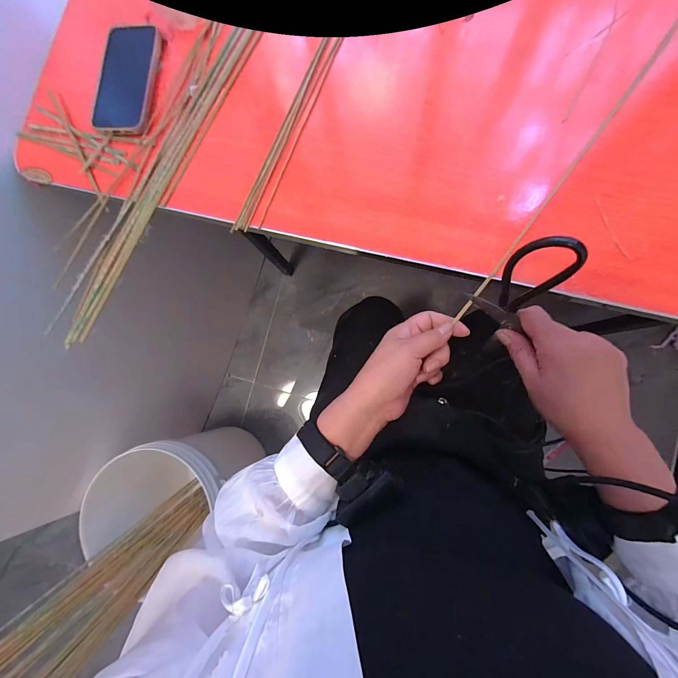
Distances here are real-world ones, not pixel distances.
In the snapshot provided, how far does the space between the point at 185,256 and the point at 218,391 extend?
0.46 meters

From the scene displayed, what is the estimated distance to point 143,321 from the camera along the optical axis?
740 millimetres

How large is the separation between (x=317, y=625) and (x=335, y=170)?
0.41 m

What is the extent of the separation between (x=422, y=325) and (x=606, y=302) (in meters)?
0.18

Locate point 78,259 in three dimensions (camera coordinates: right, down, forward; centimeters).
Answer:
(-32.1, -9.8, 39.3)

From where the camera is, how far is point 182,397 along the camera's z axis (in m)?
0.94

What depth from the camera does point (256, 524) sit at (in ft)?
0.98

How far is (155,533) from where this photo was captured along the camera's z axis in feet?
2.54

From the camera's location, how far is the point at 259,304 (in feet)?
3.66

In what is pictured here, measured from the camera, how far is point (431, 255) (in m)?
0.35

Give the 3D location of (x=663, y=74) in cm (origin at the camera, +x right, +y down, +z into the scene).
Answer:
(33.7, -27.5, 33.2)

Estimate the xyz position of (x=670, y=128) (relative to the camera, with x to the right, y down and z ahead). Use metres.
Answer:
(0.339, -0.215, 0.326)

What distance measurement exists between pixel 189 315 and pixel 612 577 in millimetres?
951

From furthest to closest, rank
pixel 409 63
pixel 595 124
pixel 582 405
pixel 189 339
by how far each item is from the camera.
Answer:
pixel 189 339 → pixel 409 63 → pixel 595 124 → pixel 582 405

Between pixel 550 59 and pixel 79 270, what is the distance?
596 millimetres

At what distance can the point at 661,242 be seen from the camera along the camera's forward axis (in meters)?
0.32

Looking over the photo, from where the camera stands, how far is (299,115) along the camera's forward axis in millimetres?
380

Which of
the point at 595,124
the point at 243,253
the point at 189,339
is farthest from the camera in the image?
the point at 243,253

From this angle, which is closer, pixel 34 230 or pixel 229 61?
pixel 229 61

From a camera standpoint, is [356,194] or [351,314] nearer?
[356,194]

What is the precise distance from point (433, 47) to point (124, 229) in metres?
0.43

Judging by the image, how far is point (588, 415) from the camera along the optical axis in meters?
0.27

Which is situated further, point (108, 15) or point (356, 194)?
point (108, 15)
